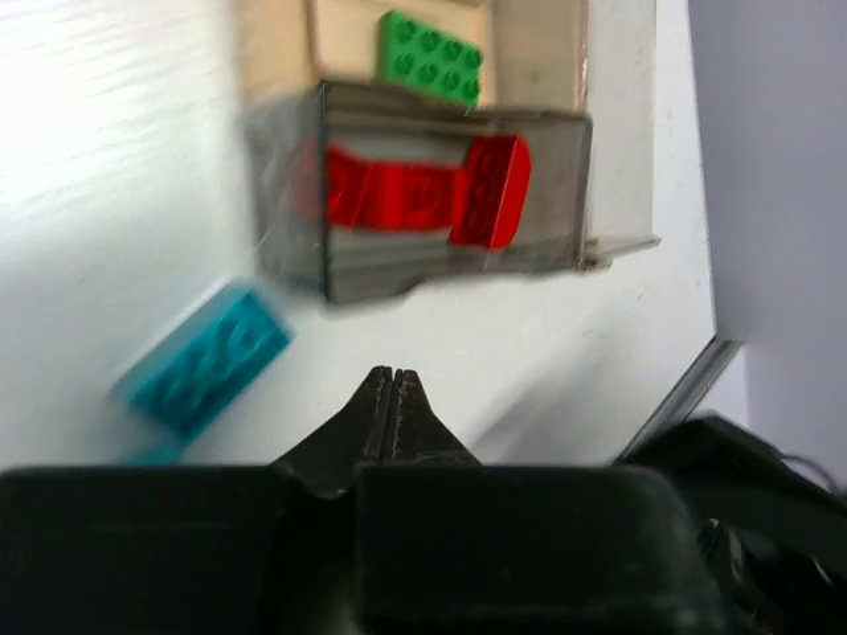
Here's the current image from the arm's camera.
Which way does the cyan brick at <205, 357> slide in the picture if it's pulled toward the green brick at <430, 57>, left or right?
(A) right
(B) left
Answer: A
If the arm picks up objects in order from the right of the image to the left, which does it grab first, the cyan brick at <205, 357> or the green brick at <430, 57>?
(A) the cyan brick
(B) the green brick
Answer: B
